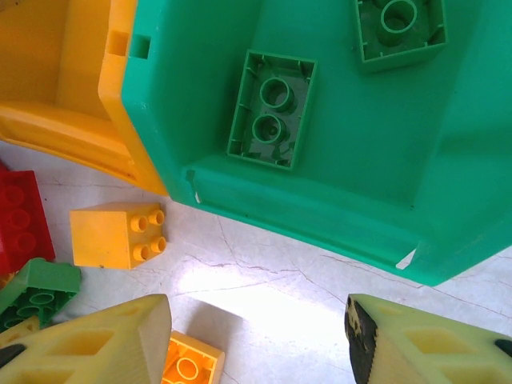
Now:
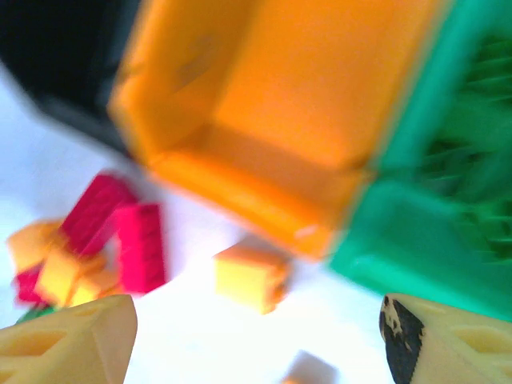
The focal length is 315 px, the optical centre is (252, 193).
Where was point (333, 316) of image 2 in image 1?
[218, 257]
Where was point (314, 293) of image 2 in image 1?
[195, 236]
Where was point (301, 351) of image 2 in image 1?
[193, 300]
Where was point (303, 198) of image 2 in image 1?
hidden
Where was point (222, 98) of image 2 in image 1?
[68, 40]
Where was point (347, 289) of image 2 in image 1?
[226, 225]
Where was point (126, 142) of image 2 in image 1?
out of view
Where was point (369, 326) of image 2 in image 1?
[254, 261]
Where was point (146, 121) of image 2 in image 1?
out of view
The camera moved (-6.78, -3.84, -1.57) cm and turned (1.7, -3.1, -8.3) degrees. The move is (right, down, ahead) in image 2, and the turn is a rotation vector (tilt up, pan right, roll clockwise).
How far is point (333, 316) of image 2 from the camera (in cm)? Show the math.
Same point in image 1: (218, 257)
Lens distortion: small
With the camera's turn undone = (218, 257) rotated by (-1.7, 3.1, 8.3) degrees = (225, 262)
Shift in x = 225 - 333 = -108 px
Pixels from centre = 225 - 252 = -27 px
Depth = (focal length * move right - pixels from centre * move ahead) / shift = (315 * (-6.78) - (-27) * (-1.57)) / (-108) = (-2135.7 - 42.39) / (-108) = -2178.09 / (-108) = 20.2 cm
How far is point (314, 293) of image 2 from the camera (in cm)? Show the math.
Same point in image 1: (195, 236)
Lens distortion: small
With the camera's turn undone = (195, 236) rotated by (-1.7, 3.1, 8.3) degrees = (206, 238)
Shift in x = 206 - 314 = -108 px
Pixels from centre = 206 - 252 = -46 px
Depth = (focal length * move right - pixels from centre * move ahead) / shift = (315 * (-6.78) - (-46) * (-1.57)) / (-108) = (-2135.7 - 72.22) / (-108) = -2207.92 / (-108) = 20.4 cm
